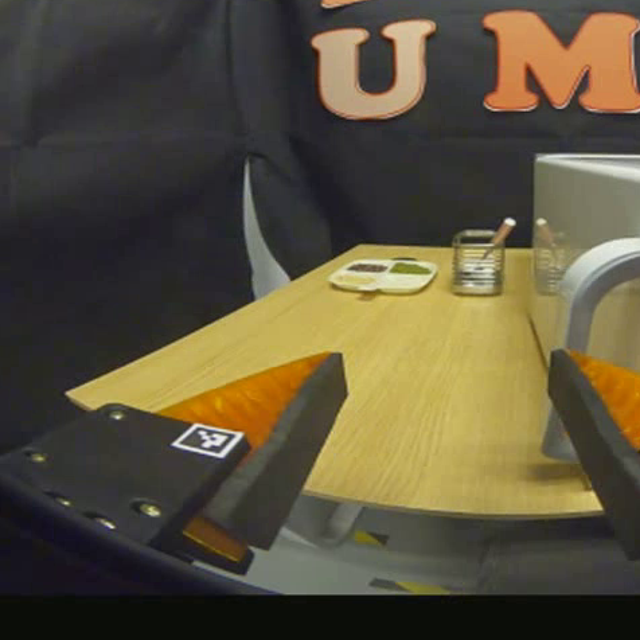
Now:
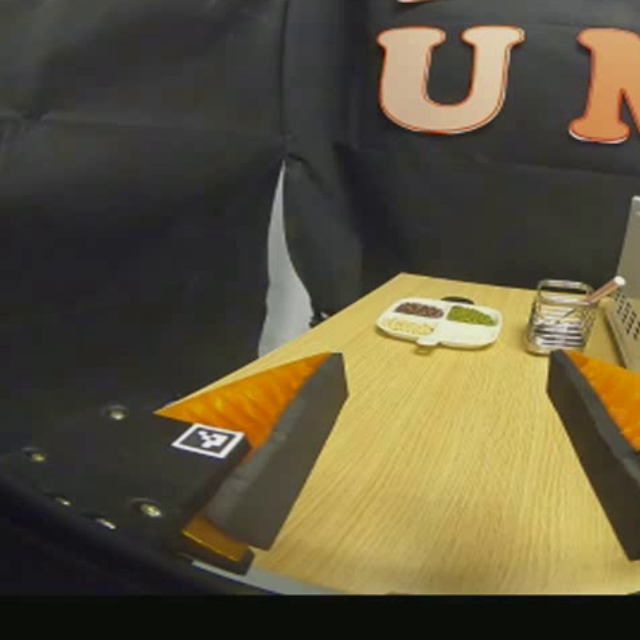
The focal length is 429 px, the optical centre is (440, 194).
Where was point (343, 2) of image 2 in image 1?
[277, 11]
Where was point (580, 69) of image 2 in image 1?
[487, 49]
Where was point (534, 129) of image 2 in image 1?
[455, 107]
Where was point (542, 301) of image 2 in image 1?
[461, 249]
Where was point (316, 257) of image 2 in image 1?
[288, 240]
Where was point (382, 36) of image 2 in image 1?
[314, 40]
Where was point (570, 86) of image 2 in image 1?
[481, 66]
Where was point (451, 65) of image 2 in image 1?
[375, 59]
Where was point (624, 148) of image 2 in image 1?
[536, 114]
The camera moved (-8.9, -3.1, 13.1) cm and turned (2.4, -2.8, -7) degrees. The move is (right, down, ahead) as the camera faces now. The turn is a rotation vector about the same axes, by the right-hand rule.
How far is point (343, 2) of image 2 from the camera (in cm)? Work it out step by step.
In image 1: (277, 11)
Lens distortion: too large to triangulate
Depth by eye ≈ 101.3 cm
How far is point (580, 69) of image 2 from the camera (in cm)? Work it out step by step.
In image 1: (487, 49)
Lens distortion: too large to triangulate
Depth by eye ≈ 85.0 cm
